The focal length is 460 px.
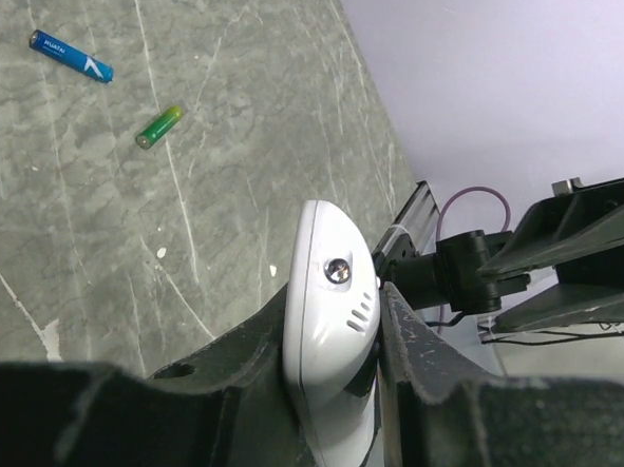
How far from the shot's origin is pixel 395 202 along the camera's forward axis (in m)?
0.646

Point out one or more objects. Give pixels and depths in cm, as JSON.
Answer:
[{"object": "blue battery", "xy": [72, 56], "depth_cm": 27.4}, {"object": "green battery", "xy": [158, 127], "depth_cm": 31.1}]

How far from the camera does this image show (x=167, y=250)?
30.3 centimetres

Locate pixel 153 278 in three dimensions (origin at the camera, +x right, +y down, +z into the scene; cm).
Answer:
(-9.5, 2.8, 28.8)

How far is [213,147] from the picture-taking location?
36.4 centimetres

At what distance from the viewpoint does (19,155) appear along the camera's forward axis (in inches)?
9.64

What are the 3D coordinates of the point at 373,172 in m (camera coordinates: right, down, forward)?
(0.083, -0.082, 0.607)

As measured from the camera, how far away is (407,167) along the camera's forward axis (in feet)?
2.386

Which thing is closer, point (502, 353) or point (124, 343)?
point (124, 343)

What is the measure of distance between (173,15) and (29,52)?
0.134m

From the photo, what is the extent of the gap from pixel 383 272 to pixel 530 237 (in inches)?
12.97

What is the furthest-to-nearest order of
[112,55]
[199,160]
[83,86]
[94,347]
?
[199,160]
[112,55]
[83,86]
[94,347]

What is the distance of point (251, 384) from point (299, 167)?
1.309 feet

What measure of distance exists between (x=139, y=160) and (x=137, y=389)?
0.285m

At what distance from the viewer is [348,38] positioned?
665 mm

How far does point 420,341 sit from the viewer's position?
0.305ft

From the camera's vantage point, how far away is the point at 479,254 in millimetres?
455

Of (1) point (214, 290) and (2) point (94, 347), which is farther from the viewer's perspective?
(1) point (214, 290)
